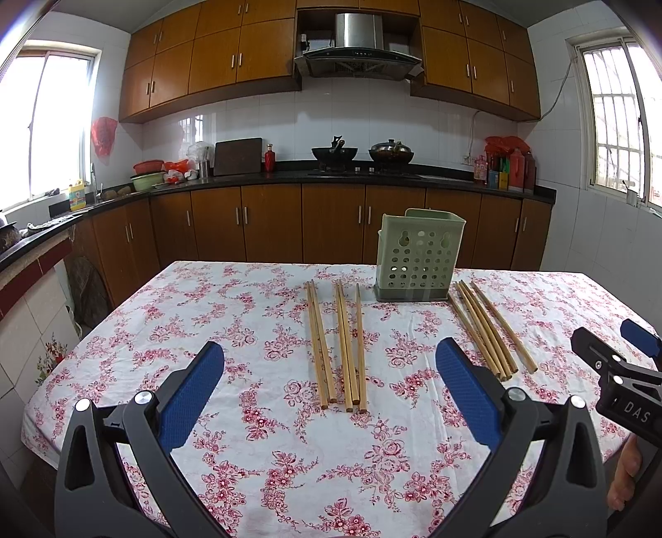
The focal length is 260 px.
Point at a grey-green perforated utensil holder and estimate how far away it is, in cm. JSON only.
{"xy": [419, 243], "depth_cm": 36.6}
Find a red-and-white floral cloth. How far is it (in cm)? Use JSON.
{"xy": [272, 464], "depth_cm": 15.9}
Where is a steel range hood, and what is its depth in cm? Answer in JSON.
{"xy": [357, 55], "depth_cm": 120.3}
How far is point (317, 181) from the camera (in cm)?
142.7
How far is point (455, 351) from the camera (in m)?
0.094
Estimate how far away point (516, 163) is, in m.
1.467
